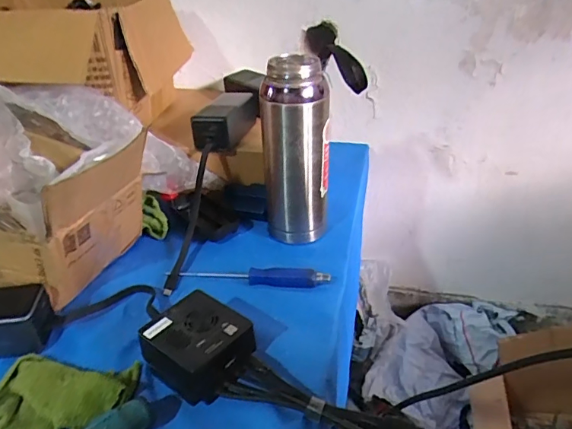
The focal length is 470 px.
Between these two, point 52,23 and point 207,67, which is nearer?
point 52,23

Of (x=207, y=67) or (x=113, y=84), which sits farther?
(x=207, y=67)

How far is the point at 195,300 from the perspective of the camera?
444 millimetres

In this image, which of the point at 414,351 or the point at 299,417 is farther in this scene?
the point at 414,351

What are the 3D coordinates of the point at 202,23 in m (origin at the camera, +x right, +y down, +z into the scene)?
(-0.149, -0.340, 0.841)

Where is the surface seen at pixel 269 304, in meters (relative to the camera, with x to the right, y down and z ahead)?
(-0.018, 0.097, 0.505)

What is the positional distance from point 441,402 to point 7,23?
0.94 m

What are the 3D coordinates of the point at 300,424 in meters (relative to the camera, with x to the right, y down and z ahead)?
(0.011, 0.169, 0.381)

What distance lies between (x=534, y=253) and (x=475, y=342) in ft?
0.69

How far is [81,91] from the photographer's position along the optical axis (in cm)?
58.7

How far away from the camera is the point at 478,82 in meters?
0.76

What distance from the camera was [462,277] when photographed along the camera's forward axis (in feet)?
3.16

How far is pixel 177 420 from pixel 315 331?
0.15 metres

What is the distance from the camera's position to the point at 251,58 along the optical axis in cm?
86.8

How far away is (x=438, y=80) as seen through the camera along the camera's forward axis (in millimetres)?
767

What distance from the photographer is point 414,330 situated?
0.95m

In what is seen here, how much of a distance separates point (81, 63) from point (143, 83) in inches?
3.28

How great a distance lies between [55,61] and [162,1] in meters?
0.24

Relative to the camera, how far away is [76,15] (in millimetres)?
551

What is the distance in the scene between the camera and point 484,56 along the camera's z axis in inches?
29.03

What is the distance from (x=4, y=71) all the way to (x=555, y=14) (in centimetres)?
76.2

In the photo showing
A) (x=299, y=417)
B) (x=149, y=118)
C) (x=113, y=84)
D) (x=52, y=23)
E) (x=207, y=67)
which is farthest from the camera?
(x=207, y=67)

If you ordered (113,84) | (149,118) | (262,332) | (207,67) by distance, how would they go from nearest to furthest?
(262,332)
(113,84)
(149,118)
(207,67)
